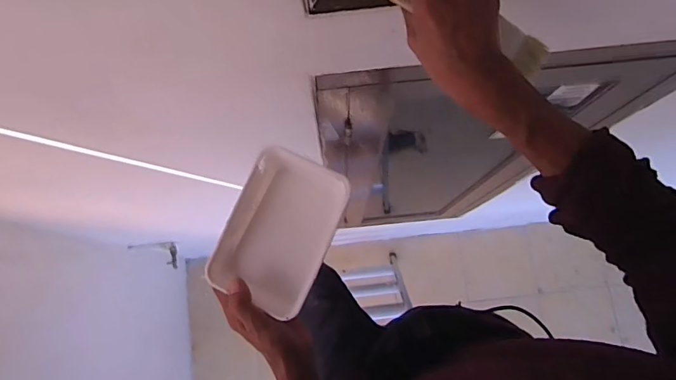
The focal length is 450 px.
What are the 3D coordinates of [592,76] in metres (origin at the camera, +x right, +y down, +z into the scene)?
(0.402, -0.179, 0.715)

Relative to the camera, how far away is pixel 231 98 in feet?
2.33

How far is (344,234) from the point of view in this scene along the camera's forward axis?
2751mm

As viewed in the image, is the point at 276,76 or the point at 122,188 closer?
the point at 276,76

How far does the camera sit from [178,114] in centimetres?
72.9

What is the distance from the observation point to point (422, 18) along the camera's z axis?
14.64 inches

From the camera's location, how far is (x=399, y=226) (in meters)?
2.75

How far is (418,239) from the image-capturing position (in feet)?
9.11

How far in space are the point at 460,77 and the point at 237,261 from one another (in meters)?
0.32

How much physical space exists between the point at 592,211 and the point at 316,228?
0.28 m

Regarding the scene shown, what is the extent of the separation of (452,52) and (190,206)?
1.82m

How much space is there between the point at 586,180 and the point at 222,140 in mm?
591

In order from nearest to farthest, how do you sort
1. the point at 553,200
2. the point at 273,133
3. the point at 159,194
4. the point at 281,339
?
the point at 553,200
the point at 281,339
the point at 273,133
the point at 159,194

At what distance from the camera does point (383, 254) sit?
9.217 ft

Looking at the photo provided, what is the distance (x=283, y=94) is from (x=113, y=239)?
142.3 centimetres

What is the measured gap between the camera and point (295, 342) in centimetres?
50.8

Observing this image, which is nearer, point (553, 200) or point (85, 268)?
point (553, 200)

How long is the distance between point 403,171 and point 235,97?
2135mm

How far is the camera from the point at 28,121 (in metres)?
0.63

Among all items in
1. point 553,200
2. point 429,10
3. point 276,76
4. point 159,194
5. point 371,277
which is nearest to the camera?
point 429,10

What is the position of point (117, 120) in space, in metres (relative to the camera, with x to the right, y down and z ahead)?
(-0.343, -0.108, 0.705)

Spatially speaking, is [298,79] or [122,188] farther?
[122,188]

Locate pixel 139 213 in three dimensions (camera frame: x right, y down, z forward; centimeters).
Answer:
(-82.5, 9.6, 188.7)
